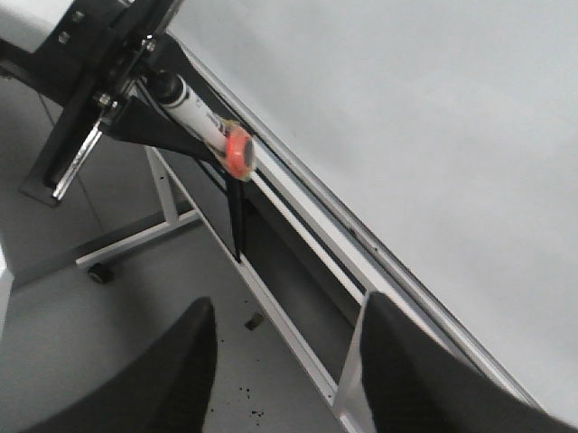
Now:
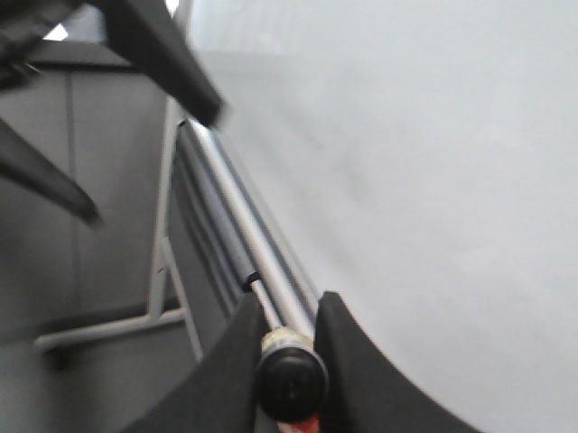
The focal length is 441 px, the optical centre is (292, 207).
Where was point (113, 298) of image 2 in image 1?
[130, 211]
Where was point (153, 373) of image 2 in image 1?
[187, 266]
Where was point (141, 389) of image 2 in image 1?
[181, 280]
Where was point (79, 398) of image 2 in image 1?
[131, 299]
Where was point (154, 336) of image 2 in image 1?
[179, 237]
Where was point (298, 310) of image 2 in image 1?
[266, 155]
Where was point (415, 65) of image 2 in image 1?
out of view
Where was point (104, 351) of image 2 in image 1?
[139, 258]
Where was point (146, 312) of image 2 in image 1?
[164, 219]
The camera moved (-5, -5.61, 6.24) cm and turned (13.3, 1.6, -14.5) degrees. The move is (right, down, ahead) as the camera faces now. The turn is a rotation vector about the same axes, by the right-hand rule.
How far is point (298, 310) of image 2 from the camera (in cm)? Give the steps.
Match in image 1: (266, 155)
Lens distortion: small
Corrected for the turn = (266, 155) rotated by (-13.3, -1.6, 14.5) degrees = (255, 250)
Parallax in y = 250 - 310 = -60 px
Pixels from centre = 250 - 207 = 43 px
Depth = (focal length * move down - pixels from centre * move ahead) / parallax = (441 * (-5.61) - 43 * 6.24) / (-60) = (-2474.01 - 268.32) / (-60) = -2742.33 / (-60) = 45.7 cm
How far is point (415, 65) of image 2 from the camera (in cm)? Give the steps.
Match in image 1: out of view, so can't triangulate
Estimated depth: about 28.6 cm
